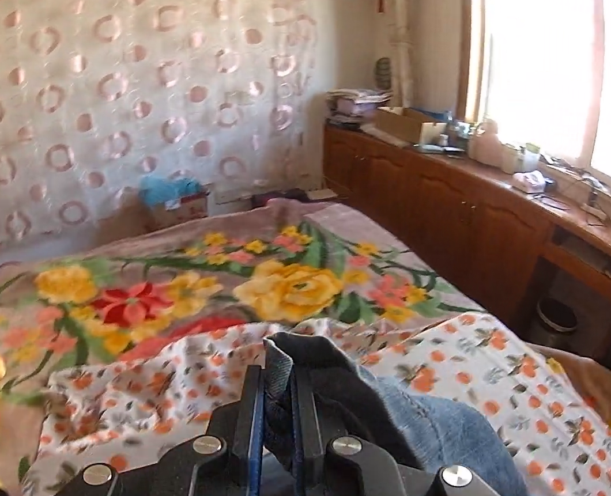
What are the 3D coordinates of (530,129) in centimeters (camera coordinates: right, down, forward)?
(117.1, -64.5, 151.0)

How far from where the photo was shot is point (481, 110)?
1723mm

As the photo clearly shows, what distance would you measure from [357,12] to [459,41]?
0.691 metres

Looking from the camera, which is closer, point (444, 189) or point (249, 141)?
point (444, 189)

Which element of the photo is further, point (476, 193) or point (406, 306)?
point (476, 193)

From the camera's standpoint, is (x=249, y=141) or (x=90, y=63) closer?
(x=90, y=63)

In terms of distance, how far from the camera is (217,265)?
3.466 feet

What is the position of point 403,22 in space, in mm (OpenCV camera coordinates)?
(599, -1352, 1744)

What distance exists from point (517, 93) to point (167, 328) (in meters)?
1.942

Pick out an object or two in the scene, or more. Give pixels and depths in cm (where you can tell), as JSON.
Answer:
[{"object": "wooden cabinet run", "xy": [460, 204], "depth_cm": 149.3}, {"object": "bright window", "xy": [587, 60]}, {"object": "blue denim pants", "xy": [437, 423]}]

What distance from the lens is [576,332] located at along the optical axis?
1359 millimetres

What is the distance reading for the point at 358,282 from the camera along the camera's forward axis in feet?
3.400

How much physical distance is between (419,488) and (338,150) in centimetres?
216.2

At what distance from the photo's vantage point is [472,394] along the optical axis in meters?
0.374

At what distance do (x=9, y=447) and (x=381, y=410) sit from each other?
2.191 feet

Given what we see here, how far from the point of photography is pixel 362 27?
6.489 feet

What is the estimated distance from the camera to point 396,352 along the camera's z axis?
433 millimetres

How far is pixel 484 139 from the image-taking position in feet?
5.125
